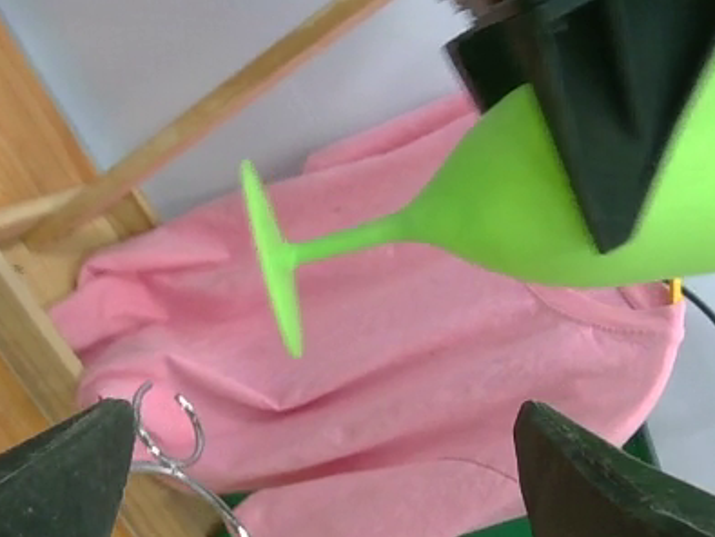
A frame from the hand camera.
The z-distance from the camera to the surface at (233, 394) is 0.563 m.
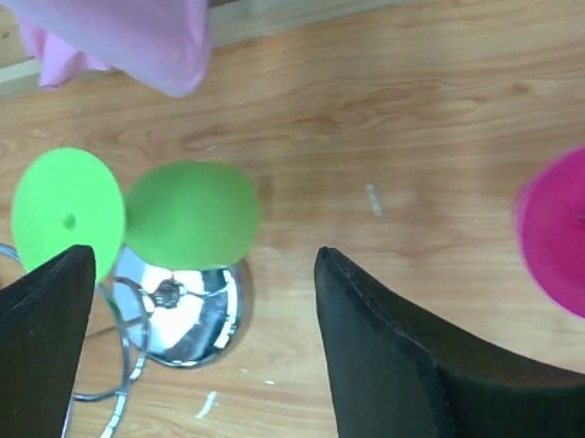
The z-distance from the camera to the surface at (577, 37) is 0.410 m.
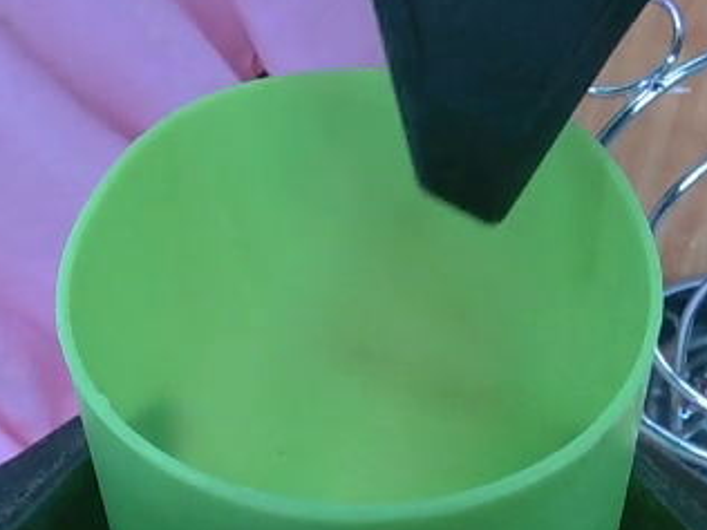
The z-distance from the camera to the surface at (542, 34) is 0.103 m.
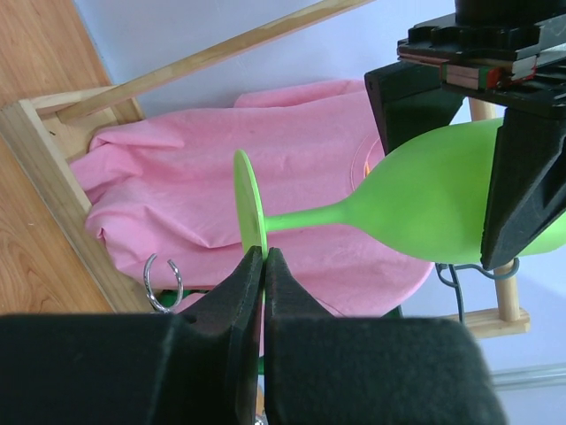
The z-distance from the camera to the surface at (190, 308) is 0.082 m.
